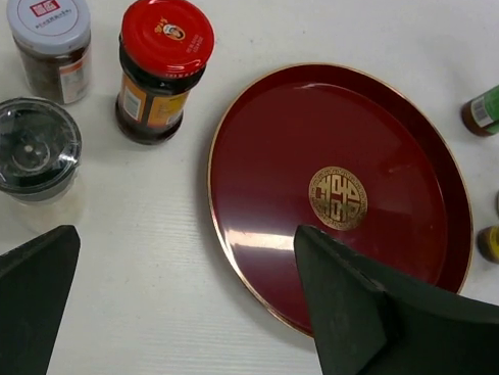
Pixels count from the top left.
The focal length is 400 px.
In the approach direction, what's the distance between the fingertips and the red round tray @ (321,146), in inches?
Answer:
9.2 in.
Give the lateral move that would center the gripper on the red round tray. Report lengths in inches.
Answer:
Right 5.6 in.
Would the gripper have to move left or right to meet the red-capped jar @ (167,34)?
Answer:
Left.
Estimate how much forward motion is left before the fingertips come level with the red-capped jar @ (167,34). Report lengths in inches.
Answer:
6.9 in.
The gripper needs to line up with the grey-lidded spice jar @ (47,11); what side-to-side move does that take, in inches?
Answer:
Left 4.3 in.
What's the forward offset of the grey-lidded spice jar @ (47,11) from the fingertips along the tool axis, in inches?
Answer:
8.5 in.
